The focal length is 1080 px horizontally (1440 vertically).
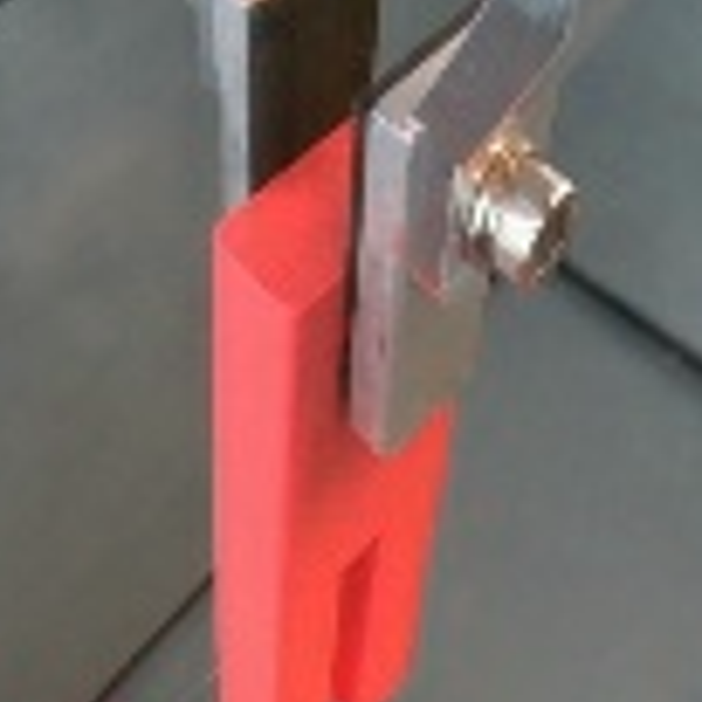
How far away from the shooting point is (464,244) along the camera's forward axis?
117 millimetres

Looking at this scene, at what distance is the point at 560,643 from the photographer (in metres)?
0.489

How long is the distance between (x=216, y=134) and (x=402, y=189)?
0.409 meters

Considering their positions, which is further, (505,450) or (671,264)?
(671,264)

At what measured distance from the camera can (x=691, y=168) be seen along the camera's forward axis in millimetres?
595

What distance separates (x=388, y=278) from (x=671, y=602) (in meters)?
0.417

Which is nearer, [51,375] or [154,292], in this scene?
[51,375]

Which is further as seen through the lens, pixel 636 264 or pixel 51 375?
pixel 636 264

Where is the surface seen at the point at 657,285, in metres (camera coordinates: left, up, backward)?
(-0.163, 0.025, -0.596)

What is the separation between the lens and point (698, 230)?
0.590 m

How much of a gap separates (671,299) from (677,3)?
0.119 m

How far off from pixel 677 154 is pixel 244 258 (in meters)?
0.506

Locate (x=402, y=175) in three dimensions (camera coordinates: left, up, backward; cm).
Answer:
(-0.5, 1.3, -11.5)

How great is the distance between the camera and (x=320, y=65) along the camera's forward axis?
0.143 meters

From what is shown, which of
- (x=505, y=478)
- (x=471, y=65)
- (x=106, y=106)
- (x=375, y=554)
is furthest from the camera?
(x=505, y=478)

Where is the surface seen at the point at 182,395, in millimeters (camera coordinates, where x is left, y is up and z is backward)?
(78, -16, -494)

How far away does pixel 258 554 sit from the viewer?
16.2cm

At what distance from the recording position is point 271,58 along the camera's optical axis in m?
0.136

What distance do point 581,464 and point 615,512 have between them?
27mm

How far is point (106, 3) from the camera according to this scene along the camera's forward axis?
19.23 inches

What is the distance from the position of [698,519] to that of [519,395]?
0.101 meters

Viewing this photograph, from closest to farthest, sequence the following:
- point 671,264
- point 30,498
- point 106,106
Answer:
1. point 30,498
2. point 106,106
3. point 671,264

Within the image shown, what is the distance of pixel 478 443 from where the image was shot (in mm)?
555
